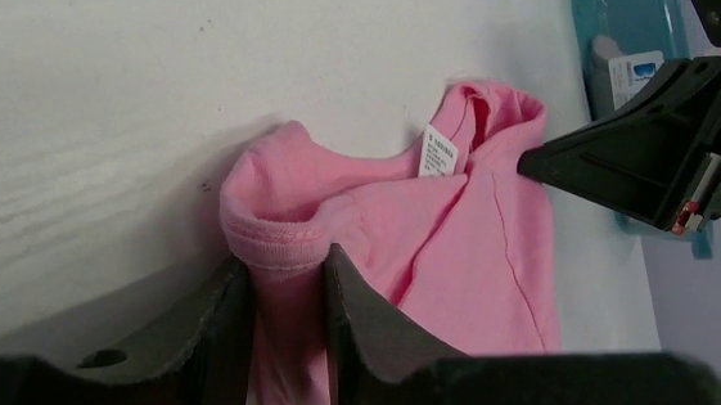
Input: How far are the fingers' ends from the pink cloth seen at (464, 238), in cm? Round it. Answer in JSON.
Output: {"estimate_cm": 12}
